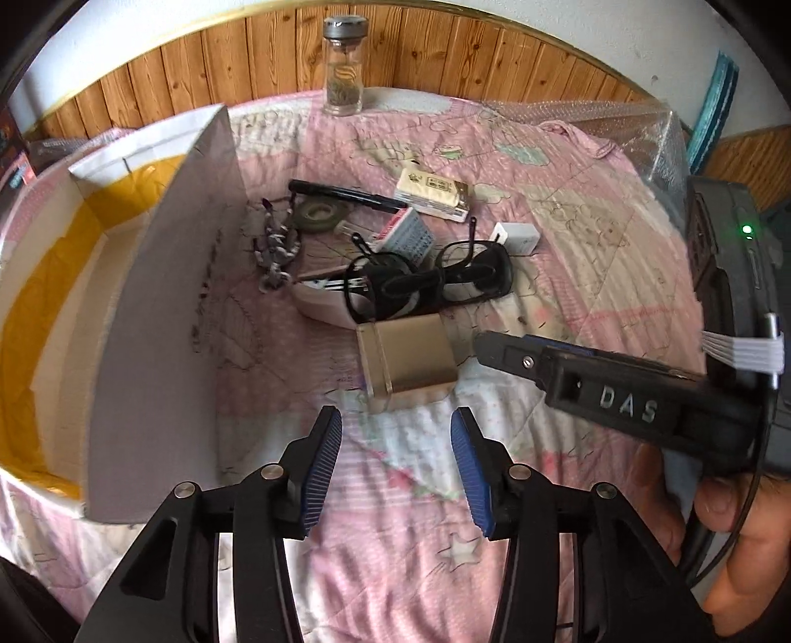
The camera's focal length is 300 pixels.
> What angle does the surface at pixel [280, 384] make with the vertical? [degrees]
Roughly 90 deg.
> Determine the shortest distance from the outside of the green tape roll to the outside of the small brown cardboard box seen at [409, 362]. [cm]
Roughly 14 centimetres.
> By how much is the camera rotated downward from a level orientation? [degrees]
Roughly 59 deg.
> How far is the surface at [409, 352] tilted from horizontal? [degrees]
Roughly 4 deg.
